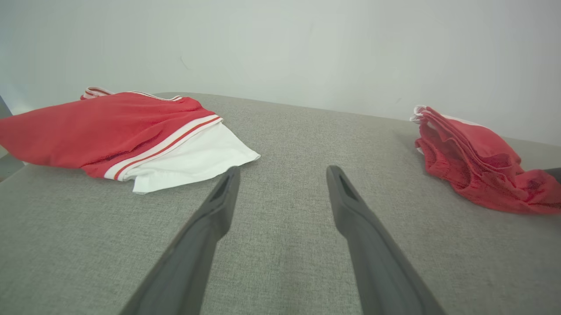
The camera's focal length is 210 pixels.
depth to the surface at column 392, row 11 (centimeters): 46.5
3D dist the surface at column 509, row 217 to the surface at column 392, row 11 (centimeters): 47.6
proximity winner the surface at column 243, row 230 vs the surface at column 509, row 217: surface at column 243, row 230
the surface at column 494, row 195 depth value (centimeters): 21.6
depth order the surface at column 191, row 57 vs the surface at column 508, row 182 - farther: surface at column 191, row 57
camera depth of the surface at column 216, row 29 (centimeters): 51.4
estimated 3D distance, the surface at column 508, row 182 to the surface at column 191, row 57 (centimeters): 66.2
true distance the surface at column 243, row 230 to the surface at column 494, row 195 (centimeters): 26.3
